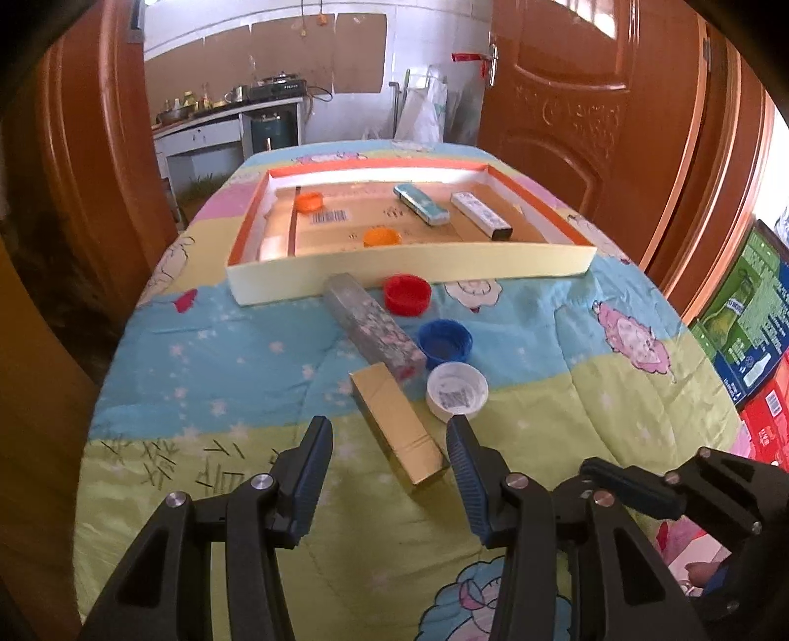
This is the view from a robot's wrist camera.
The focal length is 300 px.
1. Would you mind estimating how wide the red cap at (406,294) is? In inches, please. Answer in JSON.
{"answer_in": 1.2}
2. Okay, the silver patterned box at (373,327) versus the kitchen counter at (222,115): which one's closer to the camera? Answer in JSON.
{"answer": "silver patterned box"}
3. Which lies at the greater depth: the teal box at (422,204) or the shallow tray? Answer in JSON.
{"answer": "teal box"}
4. Estimate the camera's range to the white cap at (457,389). In inches, please. Answer in JSON.
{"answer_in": 5.8}
5. Which one is deeper in the image, the gold box at (399,409) or the white box at (481,215)? Answer in JSON.
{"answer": "white box"}
